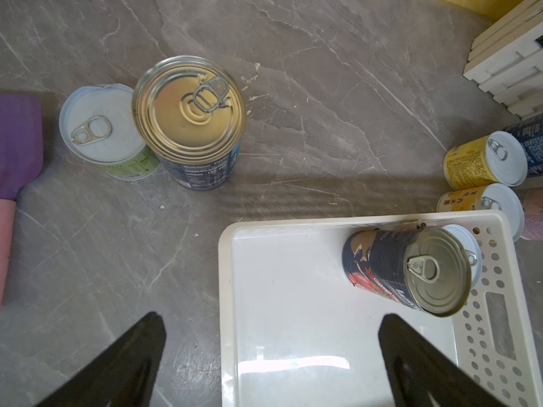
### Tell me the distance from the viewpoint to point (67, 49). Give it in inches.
10.3 in

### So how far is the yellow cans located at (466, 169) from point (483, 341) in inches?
8.6 in

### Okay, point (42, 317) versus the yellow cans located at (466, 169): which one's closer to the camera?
Point (42, 317)

